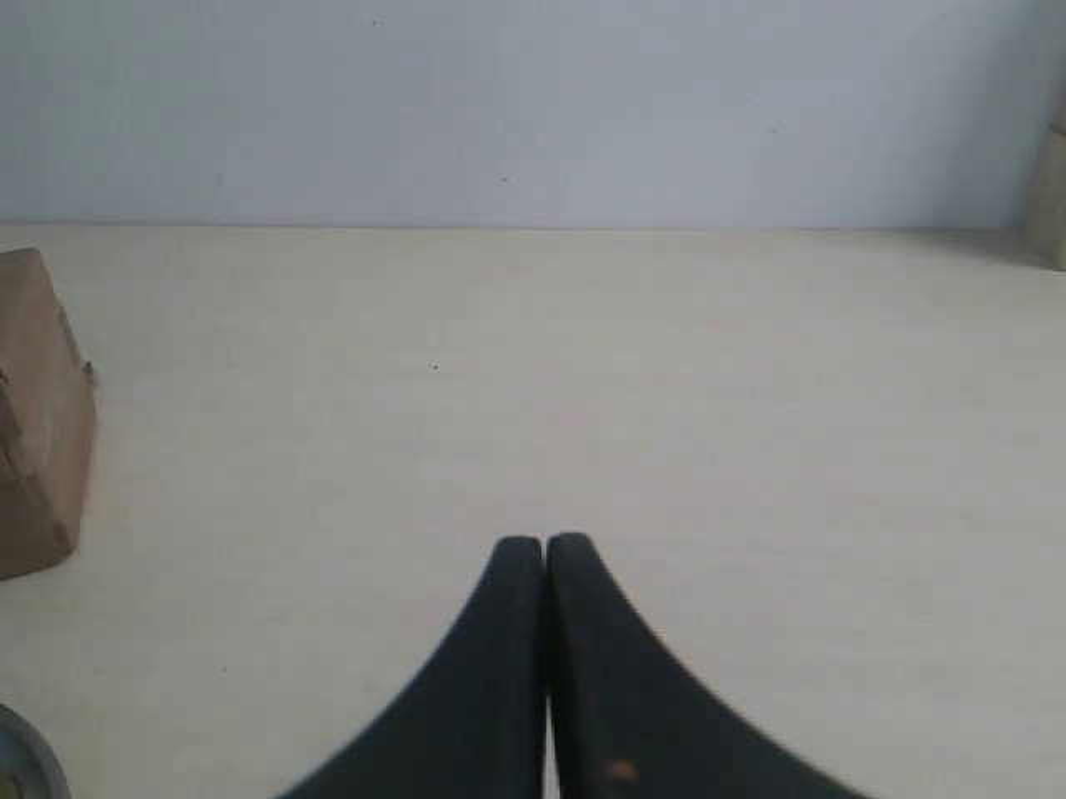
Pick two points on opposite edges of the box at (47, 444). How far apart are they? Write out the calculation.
Actual size ≈ 15.3 cm
Opposite edges: (47, 273), (47, 566)
Size in pixels = 566 - 273 = 293 px
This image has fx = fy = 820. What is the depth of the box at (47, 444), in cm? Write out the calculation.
Distance from the camera = focal length · actual size / size in pixels = 820 · 15.3 / 293 = 42.8 cm
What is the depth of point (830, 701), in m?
0.307
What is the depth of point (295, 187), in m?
0.697
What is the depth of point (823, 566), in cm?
36.3
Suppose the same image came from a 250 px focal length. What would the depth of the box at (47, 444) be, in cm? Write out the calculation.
Distance from the camera = focal length · actual size / size in pixels = 250 · 15.3 / 293 = 13.1 cm
